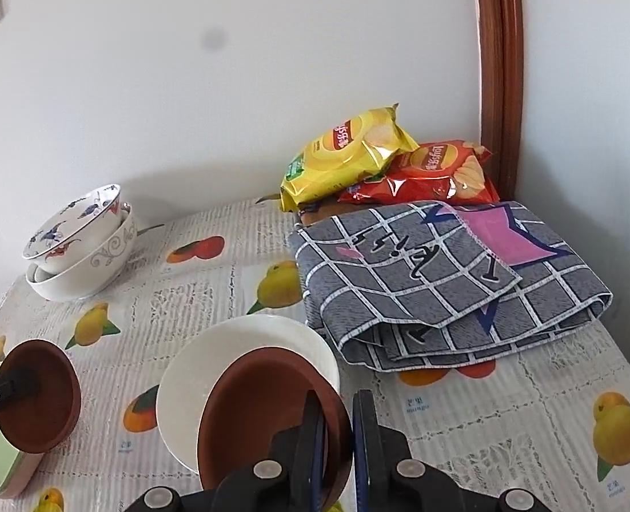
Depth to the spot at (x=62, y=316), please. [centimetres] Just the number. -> 40.4
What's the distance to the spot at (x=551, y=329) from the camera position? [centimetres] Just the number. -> 24.1
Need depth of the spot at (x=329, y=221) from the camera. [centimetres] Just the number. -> 36.9
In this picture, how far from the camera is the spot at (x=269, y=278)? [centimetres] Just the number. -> 37.2
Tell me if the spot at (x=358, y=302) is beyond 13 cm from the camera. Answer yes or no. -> Yes
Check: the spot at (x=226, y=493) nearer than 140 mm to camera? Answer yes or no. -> Yes
